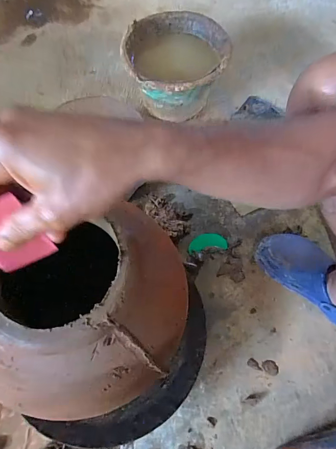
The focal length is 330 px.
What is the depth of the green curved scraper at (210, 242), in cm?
72.4
